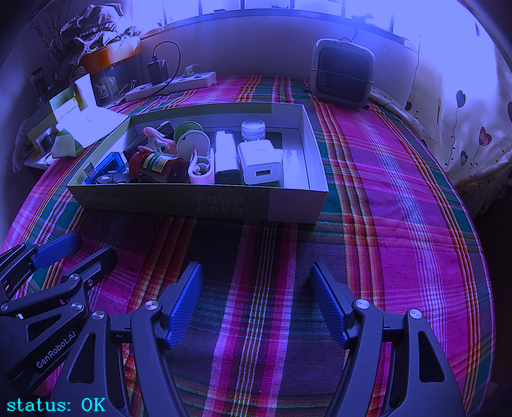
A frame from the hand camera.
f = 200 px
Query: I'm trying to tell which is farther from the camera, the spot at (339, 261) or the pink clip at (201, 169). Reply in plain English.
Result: The pink clip at (201, 169) is the farther one.
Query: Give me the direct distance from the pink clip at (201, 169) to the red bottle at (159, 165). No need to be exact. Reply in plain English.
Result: ~4 cm
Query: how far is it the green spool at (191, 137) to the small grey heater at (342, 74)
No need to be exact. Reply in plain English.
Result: It's about 30 cm.
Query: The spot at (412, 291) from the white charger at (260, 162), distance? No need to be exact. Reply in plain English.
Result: About 16 cm, straight-line.
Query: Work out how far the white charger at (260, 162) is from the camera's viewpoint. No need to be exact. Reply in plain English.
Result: 16 cm.
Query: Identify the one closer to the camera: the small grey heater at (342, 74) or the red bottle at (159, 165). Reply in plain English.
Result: That's the red bottle.
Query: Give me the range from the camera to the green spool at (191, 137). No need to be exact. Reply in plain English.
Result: 17 cm.
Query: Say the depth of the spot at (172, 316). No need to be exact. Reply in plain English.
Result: 7 cm, roughly.
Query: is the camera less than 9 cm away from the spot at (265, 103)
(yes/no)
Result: No.
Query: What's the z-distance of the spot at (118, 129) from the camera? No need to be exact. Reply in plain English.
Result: 20 cm from the camera.
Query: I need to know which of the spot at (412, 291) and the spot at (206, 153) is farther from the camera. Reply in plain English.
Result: The spot at (206, 153) lies farther out.
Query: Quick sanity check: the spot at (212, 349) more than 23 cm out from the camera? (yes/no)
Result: No.
